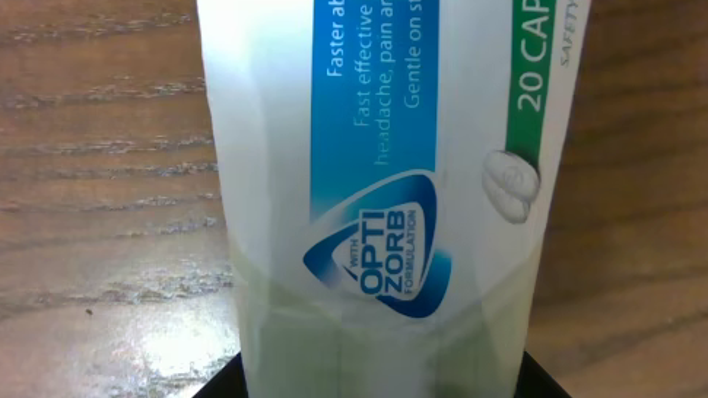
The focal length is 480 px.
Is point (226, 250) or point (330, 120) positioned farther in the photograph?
point (226, 250)

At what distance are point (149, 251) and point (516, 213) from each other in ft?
0.244

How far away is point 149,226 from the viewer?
9.9 cm

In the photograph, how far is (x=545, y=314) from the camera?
0.102 m

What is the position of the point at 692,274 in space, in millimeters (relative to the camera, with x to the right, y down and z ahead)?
(75, 17, 100)

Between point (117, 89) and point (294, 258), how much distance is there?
0.056 m

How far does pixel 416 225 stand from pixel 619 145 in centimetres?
5.9

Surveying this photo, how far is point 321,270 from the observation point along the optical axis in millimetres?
64

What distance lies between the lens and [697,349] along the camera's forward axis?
10.3cm

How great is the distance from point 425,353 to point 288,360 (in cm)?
1.9

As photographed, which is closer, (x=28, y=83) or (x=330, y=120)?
(x=330, y=120)

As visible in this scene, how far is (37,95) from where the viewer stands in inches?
3.69

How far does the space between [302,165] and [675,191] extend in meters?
0.083

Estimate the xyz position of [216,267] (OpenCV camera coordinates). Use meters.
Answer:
(-0.028, 0.014, 0.100)

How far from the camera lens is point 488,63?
2.32 inches

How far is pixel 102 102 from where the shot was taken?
0.308 ft

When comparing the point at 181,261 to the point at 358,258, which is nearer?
the point at 358,258

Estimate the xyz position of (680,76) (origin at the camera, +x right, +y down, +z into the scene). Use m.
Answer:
(0.067, -0.025, 0.092)

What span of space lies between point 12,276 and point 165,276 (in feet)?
0.102

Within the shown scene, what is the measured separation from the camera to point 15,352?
10.4 cm

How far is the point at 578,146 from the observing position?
95 mm
